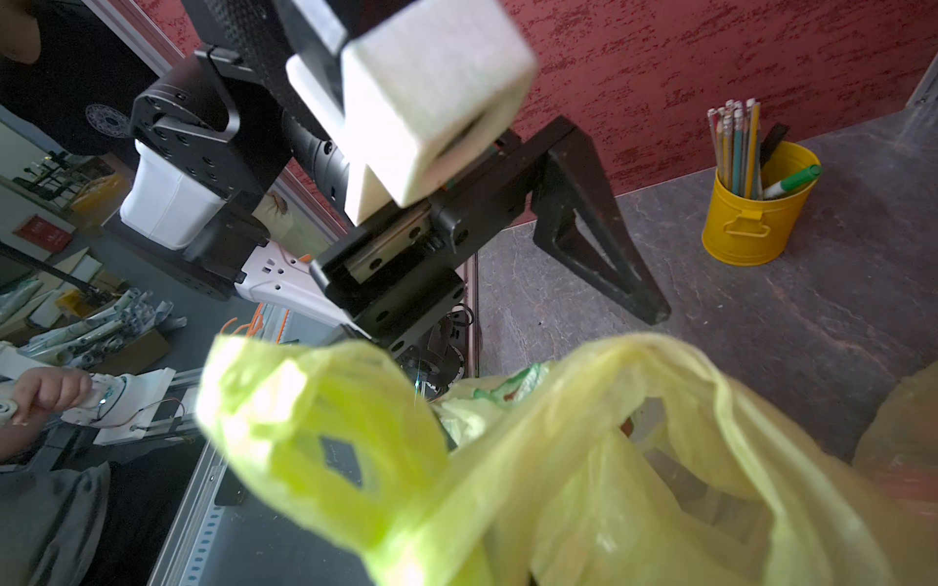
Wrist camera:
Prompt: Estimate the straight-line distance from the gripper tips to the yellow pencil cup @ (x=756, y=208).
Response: 44.7 cm, roughly.

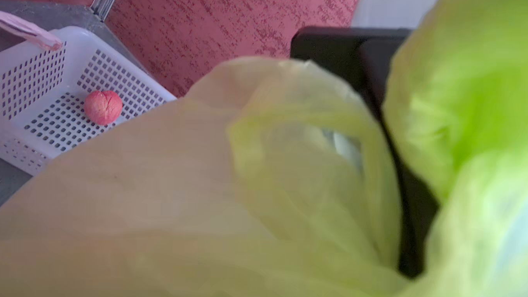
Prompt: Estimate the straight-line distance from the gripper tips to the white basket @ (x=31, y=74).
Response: 43.6 cm, roughly.

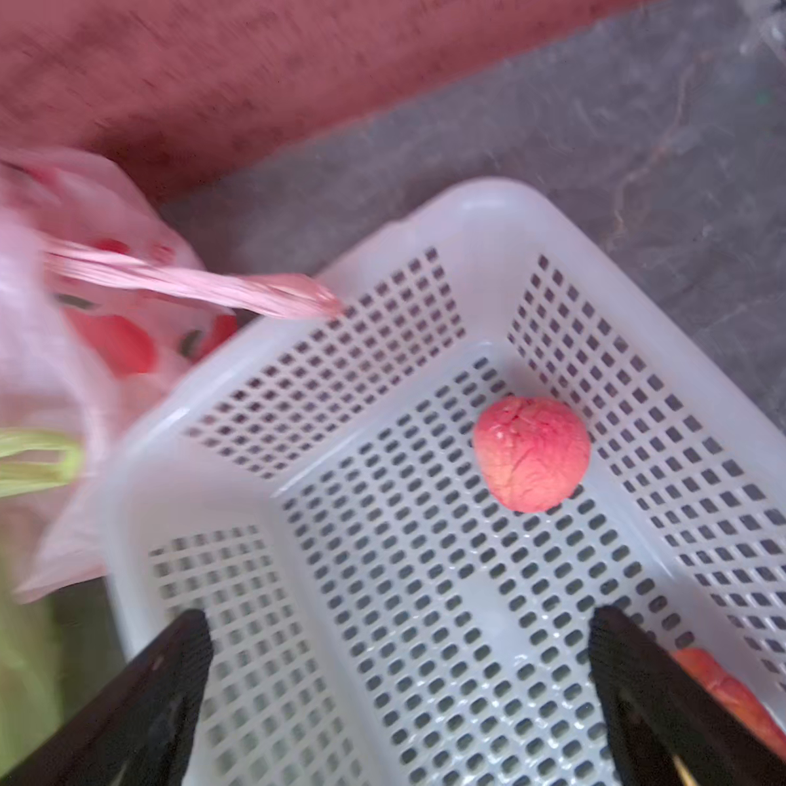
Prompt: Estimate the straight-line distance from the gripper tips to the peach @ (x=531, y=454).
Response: 14.3 cm, roughly.

